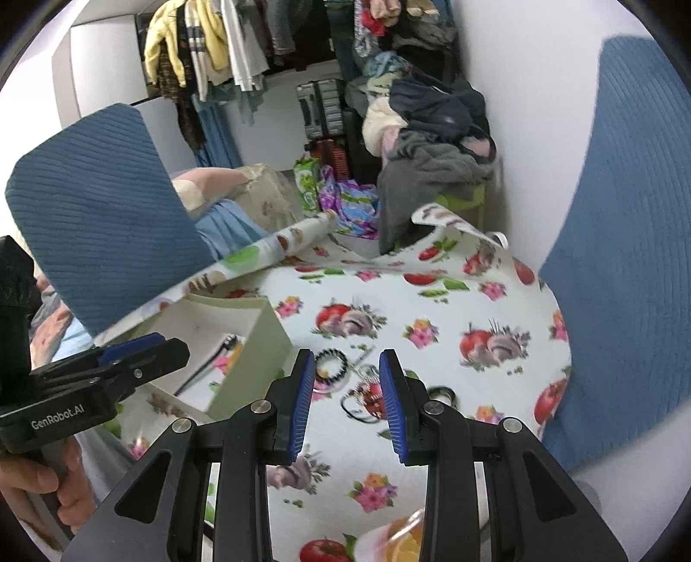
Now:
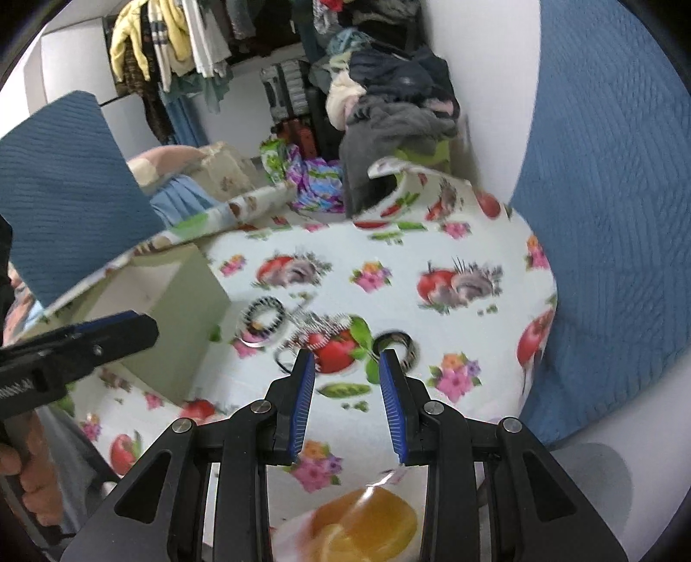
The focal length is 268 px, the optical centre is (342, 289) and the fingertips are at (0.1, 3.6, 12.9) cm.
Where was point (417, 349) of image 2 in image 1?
[459, 402]
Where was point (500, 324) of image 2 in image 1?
[524, 384]
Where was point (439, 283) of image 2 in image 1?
[477, 343]
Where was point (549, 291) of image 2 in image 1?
[565, 362]
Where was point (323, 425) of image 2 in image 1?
[384, 461]
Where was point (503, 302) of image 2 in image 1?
[528, 364]
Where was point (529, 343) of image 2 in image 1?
[545, 404]
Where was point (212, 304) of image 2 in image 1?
[278, 349]
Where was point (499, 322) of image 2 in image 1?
[523, 382]
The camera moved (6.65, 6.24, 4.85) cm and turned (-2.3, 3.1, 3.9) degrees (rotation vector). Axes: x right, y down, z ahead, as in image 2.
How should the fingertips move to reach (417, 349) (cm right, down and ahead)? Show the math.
Same point in image 1: (459, 402)
Lens distortion: too large to triangulate
Estimated depth ≈ 27.7 cm
Right of the camera ≈ 8.2 cm
Down from the camera ≈ 6.5 cm
From the fingertips = (right, down, depth) - fingertips = (8.2, 6.5, 27.7) - (0.1, 3.6, 12.9) = (8.1, 2.9, 14.8) cm
Between the fingers? no
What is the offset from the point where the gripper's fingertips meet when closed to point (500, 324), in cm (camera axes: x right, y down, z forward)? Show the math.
Same point in image 1: (524, 384)
Lens distortion: too large to triangulate
Estimated depth ≈ 25.6 cm
Right of the camera ≈ 17.5 cm
Down from the camera ≈ 3.9 cm
From the fingertips = (right, down, depth) - fingertips = (17.5, 3.9, 25.6) - (0.1, 3.6, 12.9) = (17.4, 0.3, 12.7) cm
Between the fingers? no
